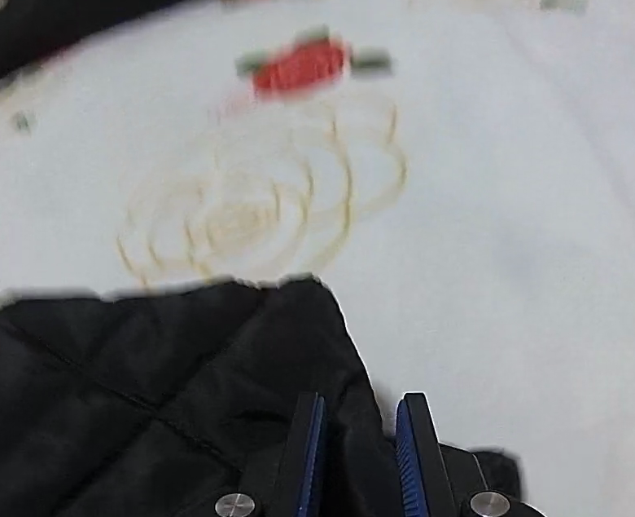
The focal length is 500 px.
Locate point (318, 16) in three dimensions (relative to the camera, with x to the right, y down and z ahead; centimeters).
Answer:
(-0.2, -24.6, 46.9)

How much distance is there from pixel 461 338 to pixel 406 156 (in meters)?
0.132

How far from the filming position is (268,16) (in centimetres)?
49.7

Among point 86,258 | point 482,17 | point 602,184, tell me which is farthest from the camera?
point 482,17

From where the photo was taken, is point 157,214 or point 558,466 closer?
point 558,466

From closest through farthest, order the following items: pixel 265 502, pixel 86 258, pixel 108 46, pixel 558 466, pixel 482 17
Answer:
pixel 265 502 → pixel 558 466 → pixel 86 258 → pixel 482 17 → pixel 108 46

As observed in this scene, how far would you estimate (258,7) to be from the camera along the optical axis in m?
0.524

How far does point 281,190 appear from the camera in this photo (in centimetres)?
30.8

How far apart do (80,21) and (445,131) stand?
560 millimetres

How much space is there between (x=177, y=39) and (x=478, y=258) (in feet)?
1.449

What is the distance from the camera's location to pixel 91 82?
1.653ft

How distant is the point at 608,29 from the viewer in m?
0.359

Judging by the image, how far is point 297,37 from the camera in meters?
0.445

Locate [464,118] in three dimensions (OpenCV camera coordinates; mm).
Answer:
(96, -93, 313)

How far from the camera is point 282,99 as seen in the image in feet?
1.239

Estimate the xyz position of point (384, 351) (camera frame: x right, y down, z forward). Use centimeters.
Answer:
(3.0, 4.2, 22.0)

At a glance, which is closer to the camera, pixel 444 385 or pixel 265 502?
pixel 265 502

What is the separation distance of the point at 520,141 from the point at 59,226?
331mm

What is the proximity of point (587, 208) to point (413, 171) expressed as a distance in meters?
0.103

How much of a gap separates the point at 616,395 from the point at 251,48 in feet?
1.389

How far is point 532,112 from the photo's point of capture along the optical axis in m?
0.304

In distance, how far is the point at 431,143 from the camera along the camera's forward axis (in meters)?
0.304

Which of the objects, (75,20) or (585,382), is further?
(75,20)
